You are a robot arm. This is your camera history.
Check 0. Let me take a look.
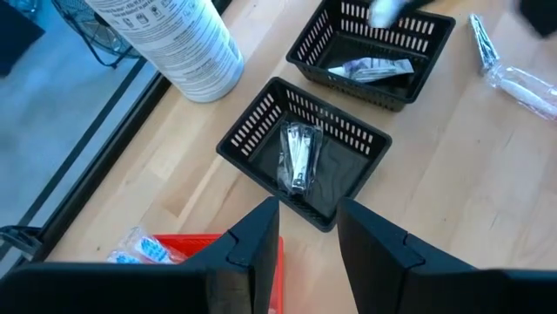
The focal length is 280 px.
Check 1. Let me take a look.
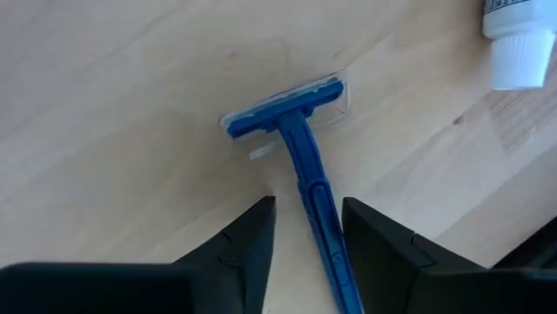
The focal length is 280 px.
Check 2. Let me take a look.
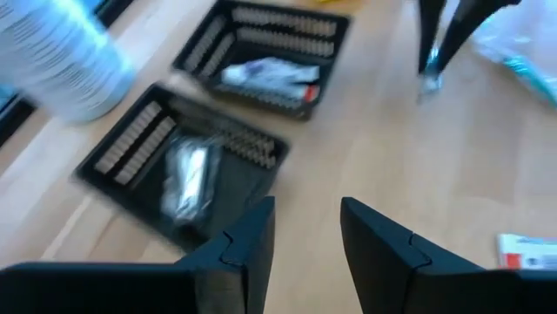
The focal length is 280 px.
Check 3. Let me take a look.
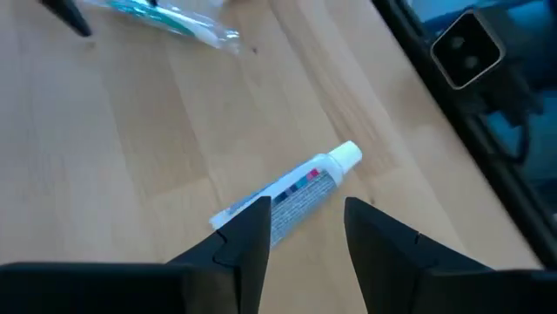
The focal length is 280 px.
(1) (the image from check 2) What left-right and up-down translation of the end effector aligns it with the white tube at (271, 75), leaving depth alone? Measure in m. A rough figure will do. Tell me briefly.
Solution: The offset is 0.02 meters to the left and 0.04 meters up.
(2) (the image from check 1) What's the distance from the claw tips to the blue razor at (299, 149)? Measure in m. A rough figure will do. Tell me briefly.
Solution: It's 0.03 meters.
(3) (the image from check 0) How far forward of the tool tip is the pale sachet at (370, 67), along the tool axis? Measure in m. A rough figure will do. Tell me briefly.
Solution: Around 0.26 meters forward.
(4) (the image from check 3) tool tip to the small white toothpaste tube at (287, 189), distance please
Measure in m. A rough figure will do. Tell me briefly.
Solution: 0.06 meters.
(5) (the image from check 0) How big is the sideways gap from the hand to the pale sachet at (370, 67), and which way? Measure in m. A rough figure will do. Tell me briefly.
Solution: 0.10 meters to the right or so.
